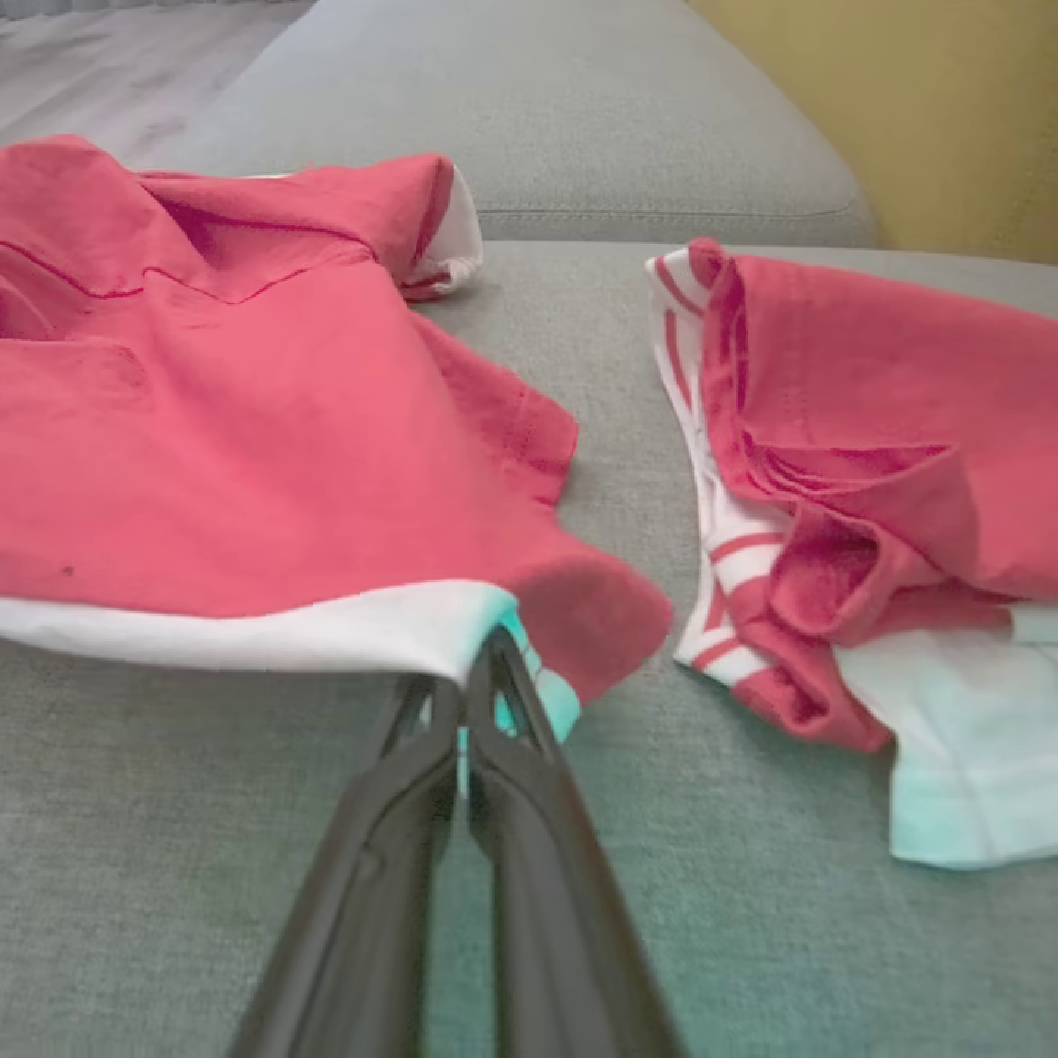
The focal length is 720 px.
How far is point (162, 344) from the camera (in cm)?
21.9
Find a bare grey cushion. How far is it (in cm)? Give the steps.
Pixel: (601, 112)
Edge pixels: (204, 110), (809, 124)
Span in pixels = √((809 - 204)² + (124 - 110)²) = 605 px
Physical span ≈ 49.1 cm
Distance = focal length · physical span / span in pixels = 720 · 49.1 / 605 = 58.4 cm
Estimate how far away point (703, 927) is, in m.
0.132
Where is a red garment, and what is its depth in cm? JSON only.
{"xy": [999, 453], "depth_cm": 17.7}
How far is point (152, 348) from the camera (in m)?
0.223
